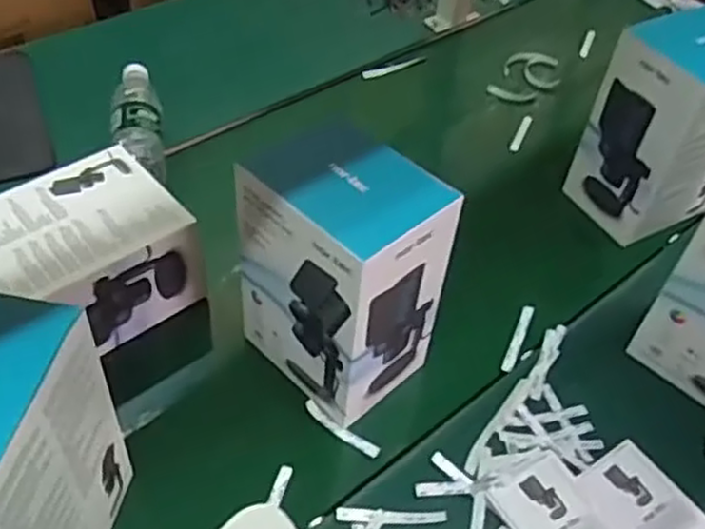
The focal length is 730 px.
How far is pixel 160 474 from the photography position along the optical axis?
73.4 centimetres

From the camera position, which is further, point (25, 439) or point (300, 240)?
point (300, 240)

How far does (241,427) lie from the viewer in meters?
0.765

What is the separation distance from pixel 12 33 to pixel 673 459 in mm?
1111

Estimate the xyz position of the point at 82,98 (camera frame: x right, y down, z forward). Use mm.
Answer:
(-389, -239, 1050)

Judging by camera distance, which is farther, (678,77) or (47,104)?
(47,104)

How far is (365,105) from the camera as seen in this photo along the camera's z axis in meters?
1.287

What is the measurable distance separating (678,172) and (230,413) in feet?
1.833

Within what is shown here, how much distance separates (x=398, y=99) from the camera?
128.1 cm

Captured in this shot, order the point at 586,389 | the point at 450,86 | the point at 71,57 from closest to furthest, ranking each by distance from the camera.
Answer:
the point at 586,389, the point at 71,57, the point at 450,86

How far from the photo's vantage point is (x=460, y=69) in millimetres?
1265

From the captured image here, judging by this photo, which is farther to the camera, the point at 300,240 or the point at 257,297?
the point at 257,297

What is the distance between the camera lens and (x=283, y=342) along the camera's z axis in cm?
69.2

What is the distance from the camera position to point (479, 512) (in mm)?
643

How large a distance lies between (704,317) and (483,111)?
2.102 feet

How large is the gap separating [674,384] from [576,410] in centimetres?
10.8

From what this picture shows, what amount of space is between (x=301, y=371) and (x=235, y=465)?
0.143m

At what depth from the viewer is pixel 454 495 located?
2.123 ft

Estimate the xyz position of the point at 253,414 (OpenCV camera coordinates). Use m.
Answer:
(-0.104, 0.158, 0.769)

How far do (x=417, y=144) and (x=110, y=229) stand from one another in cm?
73.3

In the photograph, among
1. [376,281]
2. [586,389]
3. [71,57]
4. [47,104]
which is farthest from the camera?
[71,57]

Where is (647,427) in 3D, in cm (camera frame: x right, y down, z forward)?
(28.5, 15.8, 70.8)

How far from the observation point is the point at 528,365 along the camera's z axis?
75.4 centimetres
